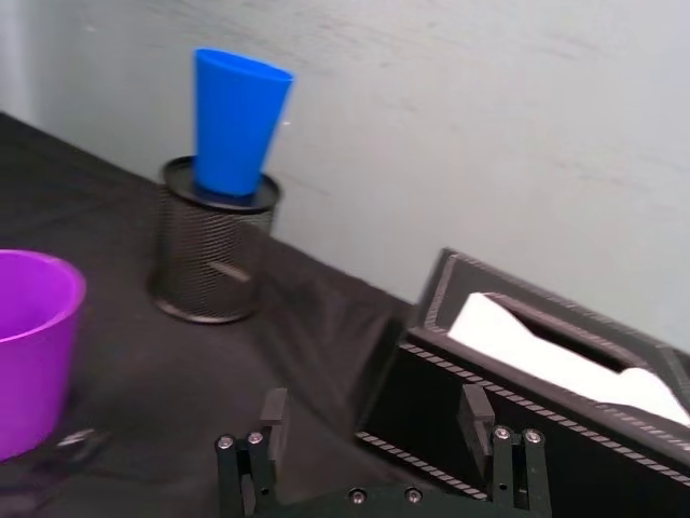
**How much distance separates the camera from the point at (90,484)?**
197 millimeters

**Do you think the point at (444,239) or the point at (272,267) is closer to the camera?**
The point at (272,267)

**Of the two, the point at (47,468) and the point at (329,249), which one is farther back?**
The point at (329,249)

